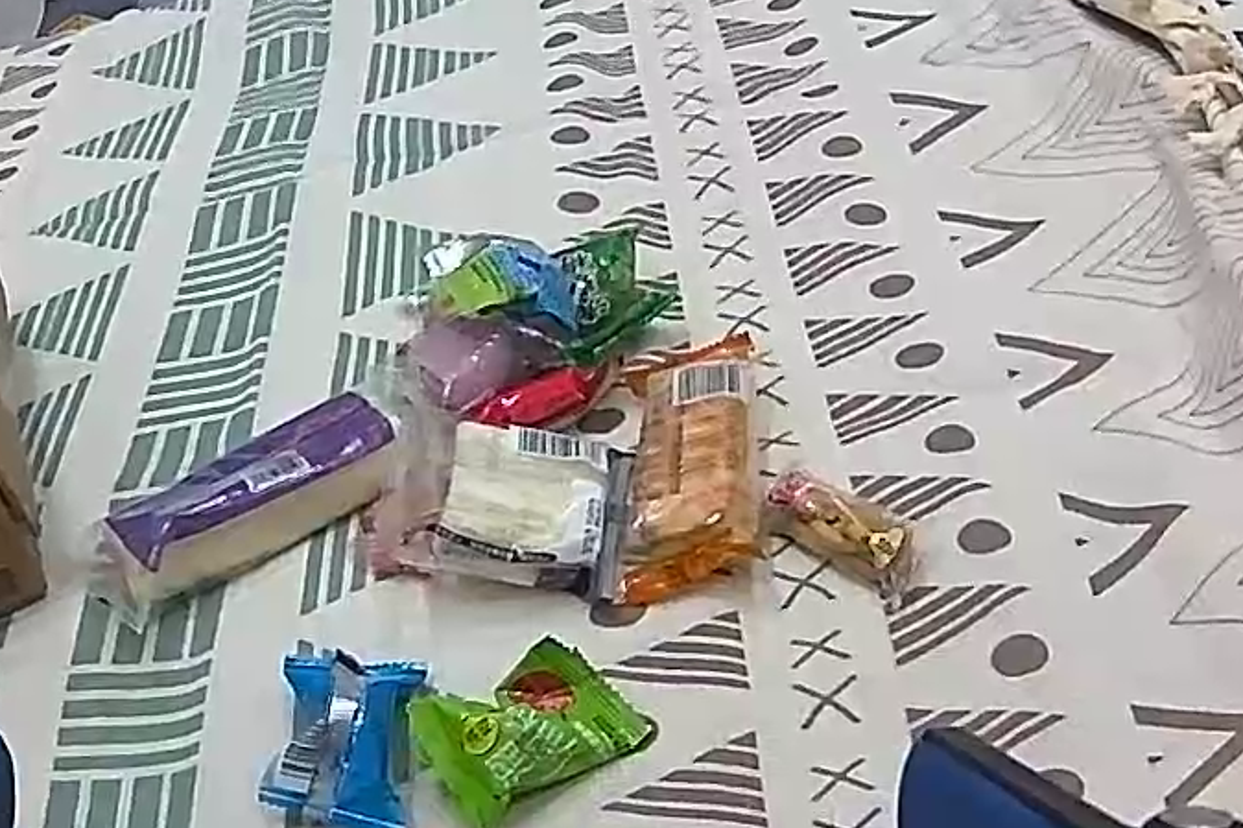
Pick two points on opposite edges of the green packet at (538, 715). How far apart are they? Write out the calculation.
Physical span ≈ 5.9 cm
Edges: (434, 778), (601, 679)
Apparent span = sqrt((601 - 434)^2 + (778 - 679)^2) = 194 px
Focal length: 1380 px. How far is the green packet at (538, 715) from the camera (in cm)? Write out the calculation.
Depth = focal length * physical span / apparent span = 1380 * 5.9 / 194 = 42.0 cm
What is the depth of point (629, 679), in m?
0.421
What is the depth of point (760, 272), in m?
0.560
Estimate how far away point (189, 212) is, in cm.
68.3
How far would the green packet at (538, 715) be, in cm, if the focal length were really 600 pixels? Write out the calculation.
Depth = focal length * physical span / apparent span = 600 * 5.9 / 194 = 18.2 cm
